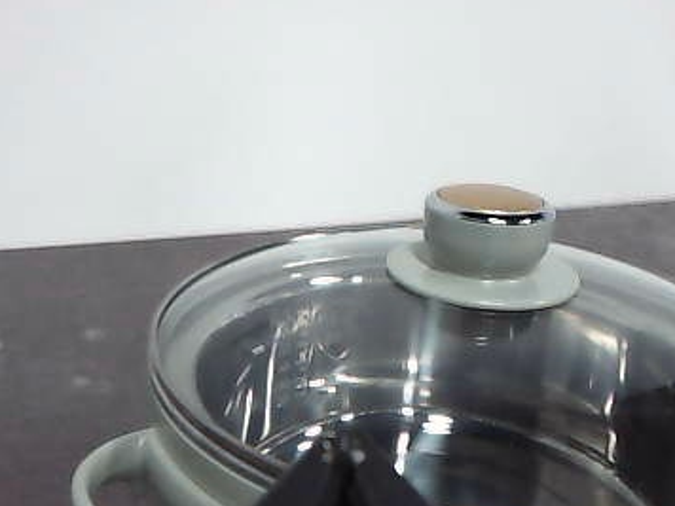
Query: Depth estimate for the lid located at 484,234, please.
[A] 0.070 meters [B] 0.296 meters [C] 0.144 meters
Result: B
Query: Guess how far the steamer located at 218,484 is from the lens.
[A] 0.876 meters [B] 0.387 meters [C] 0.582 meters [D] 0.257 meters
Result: D
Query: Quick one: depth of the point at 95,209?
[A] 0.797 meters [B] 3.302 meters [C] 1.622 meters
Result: A
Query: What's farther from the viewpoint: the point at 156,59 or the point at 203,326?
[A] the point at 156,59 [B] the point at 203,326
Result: A
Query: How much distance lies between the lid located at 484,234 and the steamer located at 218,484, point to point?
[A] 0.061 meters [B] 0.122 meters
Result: B
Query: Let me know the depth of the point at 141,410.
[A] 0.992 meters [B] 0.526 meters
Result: B
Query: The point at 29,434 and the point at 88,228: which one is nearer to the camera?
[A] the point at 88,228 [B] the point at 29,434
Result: B
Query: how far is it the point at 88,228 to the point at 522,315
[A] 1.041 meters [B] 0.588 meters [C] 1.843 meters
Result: B
